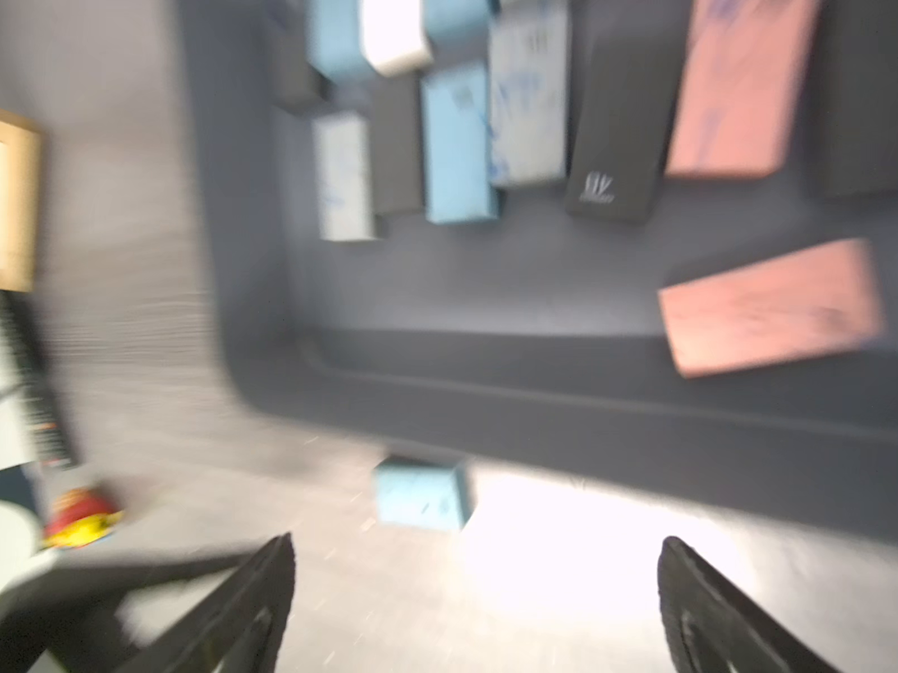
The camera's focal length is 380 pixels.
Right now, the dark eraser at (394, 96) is 15.1 cm from the gripper tips.
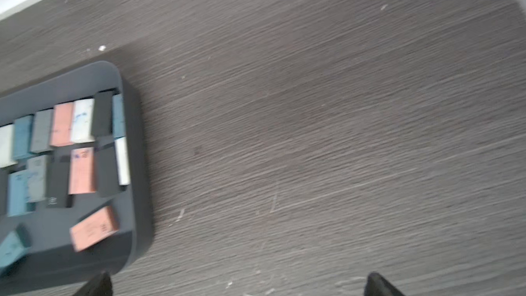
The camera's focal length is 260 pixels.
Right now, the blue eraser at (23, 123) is 34.5 cm from the gripper tips.
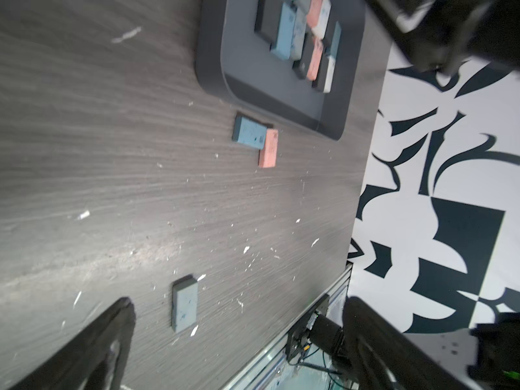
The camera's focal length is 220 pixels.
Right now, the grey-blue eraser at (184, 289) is 13.6 cm from the gripper tips.
